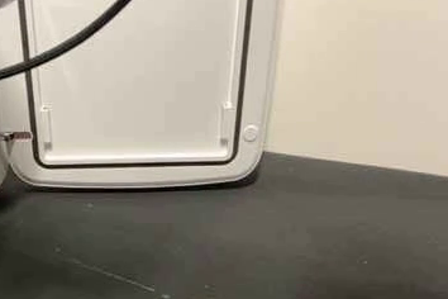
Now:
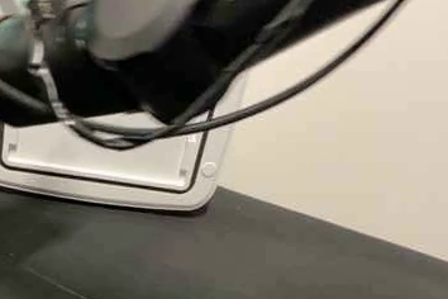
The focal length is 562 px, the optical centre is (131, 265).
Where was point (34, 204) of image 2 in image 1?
[77, 199]
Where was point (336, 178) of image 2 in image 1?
[396, 120]
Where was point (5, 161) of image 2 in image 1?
[43, 160]
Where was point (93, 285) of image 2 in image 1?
[138, 269]
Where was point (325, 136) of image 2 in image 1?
[378, 77]
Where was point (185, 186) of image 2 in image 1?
[228, 156]
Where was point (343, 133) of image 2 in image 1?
[397, 70]
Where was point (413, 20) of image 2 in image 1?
out of view
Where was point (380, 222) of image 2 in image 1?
out of view
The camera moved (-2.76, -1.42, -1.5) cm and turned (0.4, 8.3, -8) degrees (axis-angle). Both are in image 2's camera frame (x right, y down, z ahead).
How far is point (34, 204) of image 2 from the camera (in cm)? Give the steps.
Same point in image 1: (77, 199)
Lens distortion: small
Corrected for the turn = (77, 199) rotated by (-0.4, -8.3, 8) degrees = (3, 189)
Shift in x = 3 - 34 = -31 px
Pixels from centre = 3 - 131 = -128 px
Depth = (focal length × move right - pixels from centre × move ahead) / shift = (562 × (-2.76) - (-128) × (-1.5)) / (-31) = (-1551.12 - 192) / (-31) = -1743.12 / (-31) = 56.2 cm
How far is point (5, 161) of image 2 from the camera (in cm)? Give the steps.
Same point in image 1: (43, 160)
Lens distortion: small
Corrected for the turn = (43, 160) rotated by (-0.4, -8.3, 8) degrees = (-27, 143)
Shift in x = -27 - 5 = -32 px
Pixels from centre = -27 - 131 = -158 px
Depth = (focal length × move right - pixels from centre × move ahead) / shift = (562 × (-2.76) - (-158) × (-1.5)) / (-32) = (-1551.12 - 237) / (-32) = -1788.12 / (-32) = 55.9 cm
